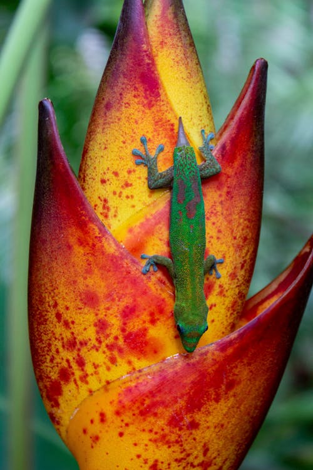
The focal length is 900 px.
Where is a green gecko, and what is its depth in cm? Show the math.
Pixel: (185, 230)
Opposite edges: (179, 118), (191, 351)
Size in the image = √((191 - 179)² + (351 - 118)²) = 233 px
Physical size ≈ 5.5 cm
Depth = focal length · physical size / size in the image = 900 · 5.5 / 233 = 21.2 cm
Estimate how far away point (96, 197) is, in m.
0.189
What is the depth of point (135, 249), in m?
0.186
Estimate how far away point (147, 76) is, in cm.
18.9
